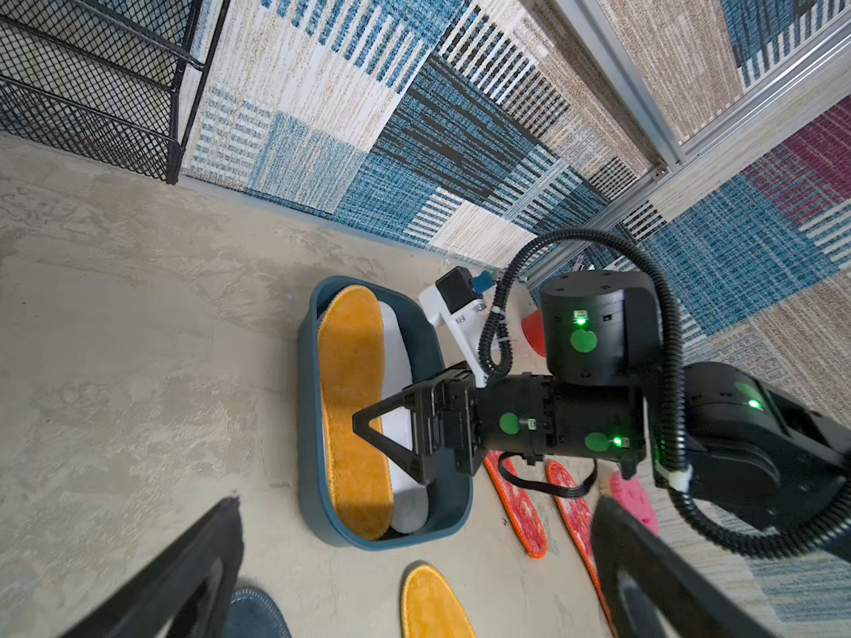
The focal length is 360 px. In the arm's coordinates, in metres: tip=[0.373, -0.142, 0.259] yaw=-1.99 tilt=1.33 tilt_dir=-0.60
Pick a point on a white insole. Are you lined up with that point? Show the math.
White insole: pixel (409, 493)
Spot straight below the gripper: (194, 621)
Gap right in the picture ≈ 0.160 m
Gap up in the picture ≈ 0.106 m
Picture right, in the arm's axes = (cos(yaw), sin(yaw)) = (cos(-1.99), sin(-1.99)) = (-0.407, -0.913)
Picture up, in the arm's axes = (-sin(yaw), cos(yaw)) = (0.913, -0.407)
Move = gap right · picture right + gap up · picture up = 0.160 · (-0.407, -0.913) + 0.106 · (0.913, -0.407) = (0.032, -0.189) m
Goal = tip + move = (0.373, -0.142) + (0.032, -0.189) = (0.405, -0.331) m
Distance to move = √(0.032² + (-0.189)²) = 0.192 m
Lined up (within 0.02 m)? 0.192 ≥ 0.02, so no
